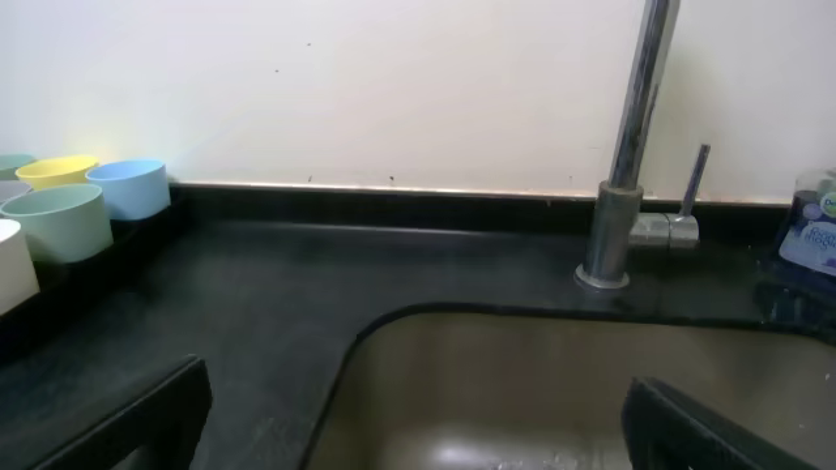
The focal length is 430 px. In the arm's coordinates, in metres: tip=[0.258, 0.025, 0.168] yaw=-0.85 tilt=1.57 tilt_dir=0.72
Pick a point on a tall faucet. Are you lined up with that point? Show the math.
Tall faucet: at (627, 157)
Spot straight below the gripper: below the picture
Gap right in the picture ≈ 0.168 m
Gap up in the picture ≈ 0.277 m
Picture right, in the arm's axes = (cos(yaw), sin(yaw)) = (cos(-0.85), sin(-0.85)) = (0.660, -0.751)
Picture up, in the arm's axes = (-sin(yaw), cos(yaw)) = (0.751, 0.660)
Move = gap right × picture right + gap up × picture up = 0.168 × (0.660, -0.751) + 0.277 × (0.751, 0.660) = (0.319, 0.057) m
Target = tip + move = (0.258, 0.025) + (0.319, 0.057) = (0.577, 0.082) m
Length of the move = √(0.319² + 0.057²) = 0.324 m
Lined up (within 0.02 m)? 0.324 ≥ 0.02, so no
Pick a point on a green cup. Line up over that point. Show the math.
Green cup: at (59, 221)
Spot straight below the gripper: below the picture
Gap right in the picture ≈ -0.324 m
Gap up in the picture ≈ 0.263 m
Picture right, in the arm's axes = (cos(yaw), sin(yaw)) = (cos(-0.85), sin(-0.85)) = (0.660, -0.751)
Picture up, in the arm's axes = (-sin(yaw), cos(yaw)) = (0.751, 0.660)
Move = gap right × picture right + gap up × picture up = -0.324 × (0.660, -0.751) + 0.263 × (0.751, 0.660) = (-0.016, 0.417) m
Target = tip + move = (0.258, 0.025) + (-0.016, 0.417) = (0.242, 0.442) m
Length of the move = √((-0.016)² + 0.417²) = 0.417 m
Already lined up (within 0.02 m)? 0.417 ≥ 0.02, so no
